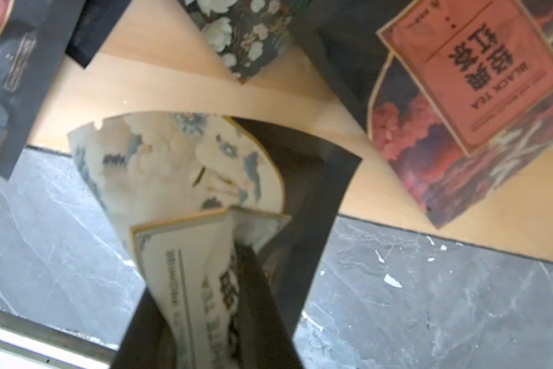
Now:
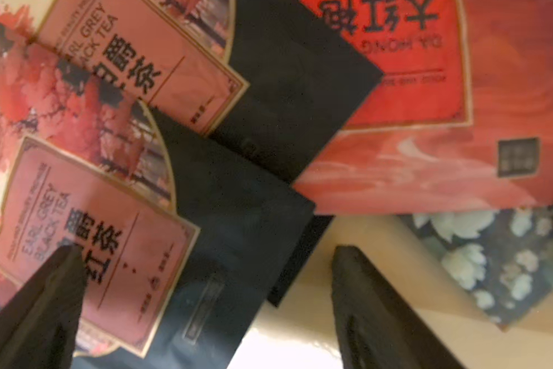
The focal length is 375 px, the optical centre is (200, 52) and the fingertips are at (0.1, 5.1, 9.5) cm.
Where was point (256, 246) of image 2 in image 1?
[58, 8]
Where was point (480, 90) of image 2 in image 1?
out of view
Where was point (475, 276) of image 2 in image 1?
[224, 42]
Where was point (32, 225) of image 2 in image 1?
out of view
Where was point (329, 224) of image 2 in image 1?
[126, 5]
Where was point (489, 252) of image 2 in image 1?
[234, 24]
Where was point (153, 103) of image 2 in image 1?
out of view
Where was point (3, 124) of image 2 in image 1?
out of view
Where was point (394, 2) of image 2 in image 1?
out of view
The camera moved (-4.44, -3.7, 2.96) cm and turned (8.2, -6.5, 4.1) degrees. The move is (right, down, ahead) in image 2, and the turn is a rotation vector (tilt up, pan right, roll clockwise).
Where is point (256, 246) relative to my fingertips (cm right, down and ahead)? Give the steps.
Same point in image 1: (58, 8)
Lens distortion: small, but non-square pixels can throw off triangulation
Depth by eye ≈ 9.1 cm
Right of the camera ≈ 1.3 cm
Down from the camera ≈ 4.4 cm
From the fingertips = (right, down, depth) − fingertips = (1.3, 4.4, 9.1) − (0.1, 5.1, 9.5) = (1.2, -0.7, -0.4) cm
Would closing now pinch that exact spot? yes
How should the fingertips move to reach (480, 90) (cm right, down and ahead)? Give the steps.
Same point in image 1: out of view, so can't triangulate
Depth by eye ≈ 8.5 cm
Right of the camera = (x − centre x) × depth / focal length = (480 − 200) × 8.5 / 375 = 6.3 cm
Down from the camera = (y − centre y) × depth / focal length = (90 − 52) × 8.5 / 375 = 0.9 cm
From the fingertips = (right, down, depth) − fingertips = (6.3, 0.9, 8.5) − (0.1, 5.1, 9.5) = (6.2, -4.2, -1.0) cm
Would closing now pinch that exact spot? no
